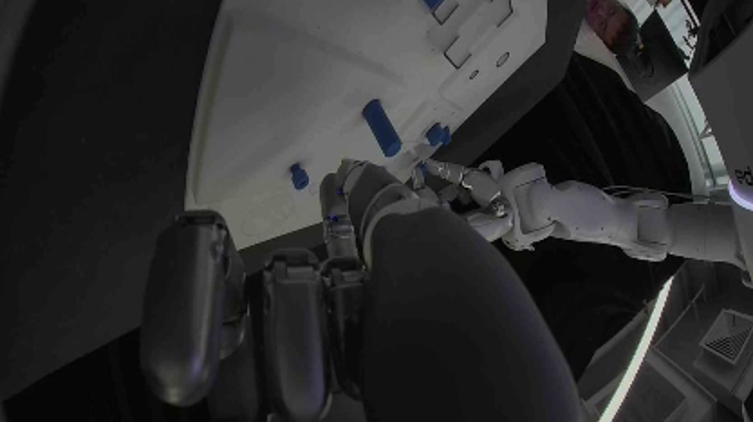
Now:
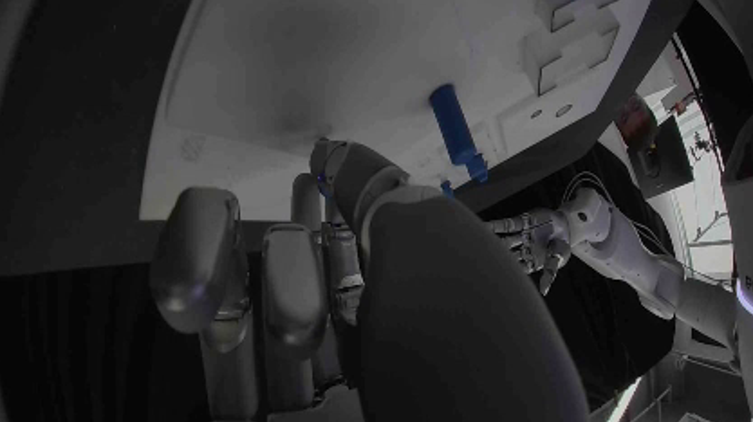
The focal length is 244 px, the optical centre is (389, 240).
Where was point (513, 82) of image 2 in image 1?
[437, 63]
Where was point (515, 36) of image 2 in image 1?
[419, 37]
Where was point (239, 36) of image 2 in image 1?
[228, 142]
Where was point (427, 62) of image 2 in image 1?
[349, 95]
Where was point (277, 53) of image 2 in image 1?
[252, 140]
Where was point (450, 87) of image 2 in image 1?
[375, 101]
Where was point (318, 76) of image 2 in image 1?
[281, 139]
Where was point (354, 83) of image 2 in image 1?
[305, 131]
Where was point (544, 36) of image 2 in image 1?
[438, 28]
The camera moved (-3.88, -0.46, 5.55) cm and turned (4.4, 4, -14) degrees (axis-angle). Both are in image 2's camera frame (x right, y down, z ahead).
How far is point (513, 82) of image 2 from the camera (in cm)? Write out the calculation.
In image 1: (437, 63)
Lens distortion: too large to triangulate
Depth: about 16.5 cm
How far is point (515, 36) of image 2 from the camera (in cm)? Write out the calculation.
In image 1: (419, 37)
Lens distortion: too large to triangulate
Depth: about 12.0 cm
